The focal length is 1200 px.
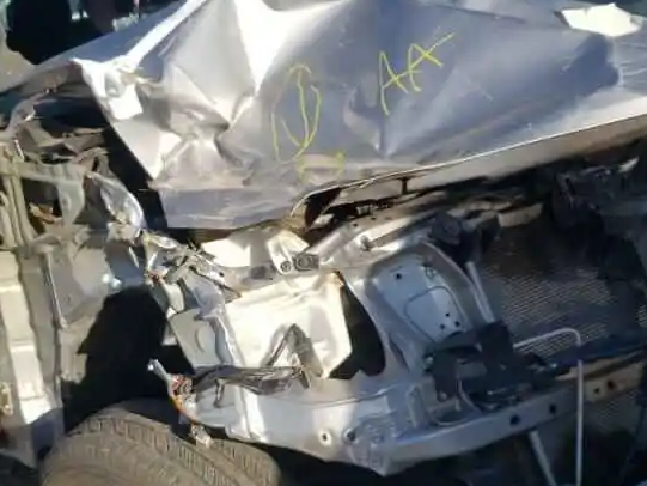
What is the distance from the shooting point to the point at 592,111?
2648mm

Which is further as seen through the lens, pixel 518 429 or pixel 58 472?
pixel 58 472

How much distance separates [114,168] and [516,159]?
1036 mm

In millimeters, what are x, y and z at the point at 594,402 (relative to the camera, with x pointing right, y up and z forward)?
(624, -369, 2797)

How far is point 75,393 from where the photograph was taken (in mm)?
3393

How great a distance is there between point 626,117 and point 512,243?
471 mm

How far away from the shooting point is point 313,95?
2984 millimetres

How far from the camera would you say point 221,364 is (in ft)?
8.94

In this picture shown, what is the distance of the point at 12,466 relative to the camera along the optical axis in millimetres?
4619

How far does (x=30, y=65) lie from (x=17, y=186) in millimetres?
643

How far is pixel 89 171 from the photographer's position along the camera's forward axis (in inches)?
120

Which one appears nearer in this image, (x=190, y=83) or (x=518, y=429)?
(x=518, y=429)

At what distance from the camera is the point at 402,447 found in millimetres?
2495

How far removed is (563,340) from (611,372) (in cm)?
20

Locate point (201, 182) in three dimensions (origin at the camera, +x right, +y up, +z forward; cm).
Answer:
(-29, 14, 287)

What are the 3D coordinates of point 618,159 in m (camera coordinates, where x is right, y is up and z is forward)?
(0.75, 0.21, 3.16)

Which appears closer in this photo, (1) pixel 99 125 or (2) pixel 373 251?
(2) pixel 373 251

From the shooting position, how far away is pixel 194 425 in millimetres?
2787

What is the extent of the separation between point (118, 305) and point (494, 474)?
1179mm

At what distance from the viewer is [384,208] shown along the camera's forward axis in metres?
2.87

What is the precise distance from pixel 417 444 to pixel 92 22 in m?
2.22
